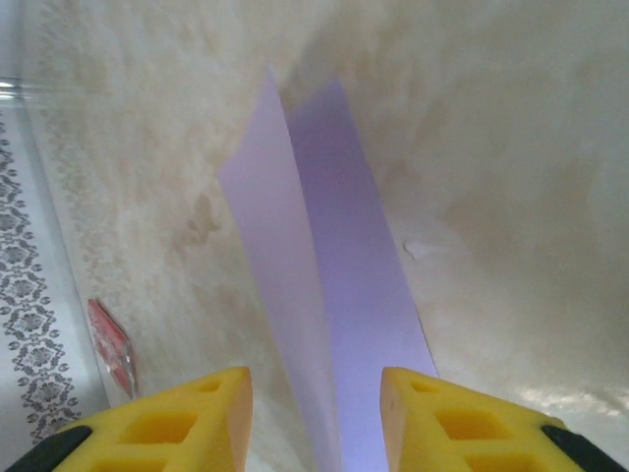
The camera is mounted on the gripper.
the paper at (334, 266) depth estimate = 16.6 centimeters
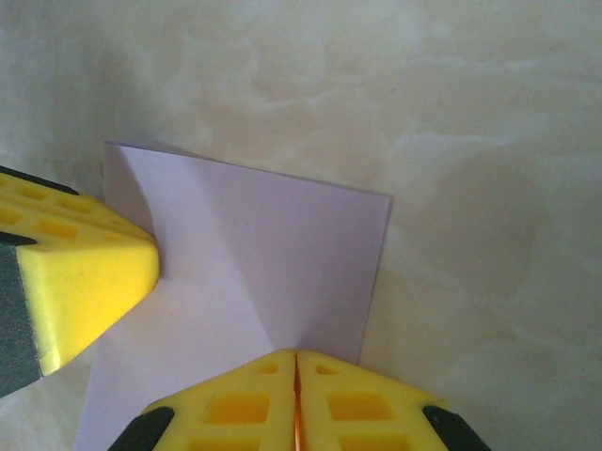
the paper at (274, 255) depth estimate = 9.4 centimeters
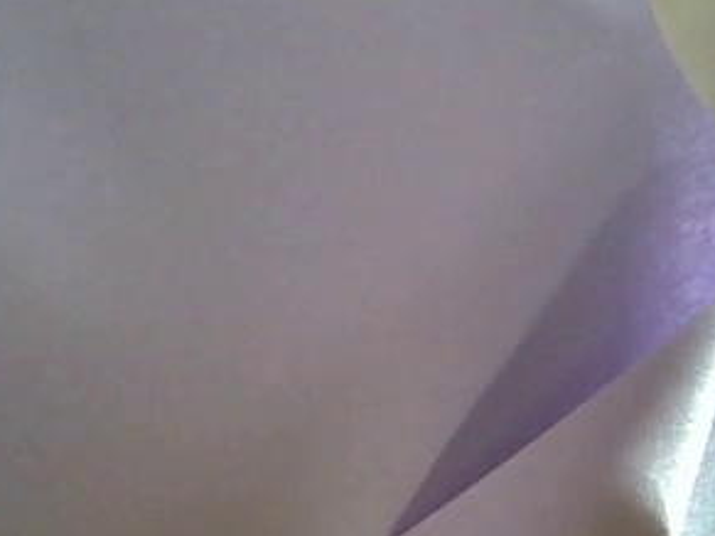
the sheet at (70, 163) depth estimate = 7.1 centimeters
